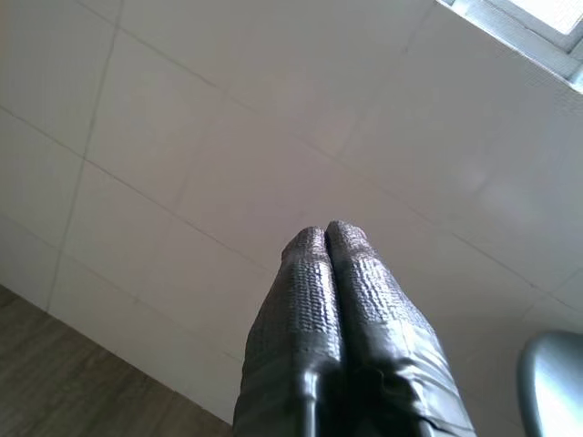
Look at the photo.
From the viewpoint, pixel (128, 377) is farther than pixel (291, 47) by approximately 0.366 metres.
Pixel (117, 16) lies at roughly 0.569 metres from the camera.
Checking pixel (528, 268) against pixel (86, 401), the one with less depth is pixel (528, 268).
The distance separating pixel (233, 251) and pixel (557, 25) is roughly 0.609 metres.
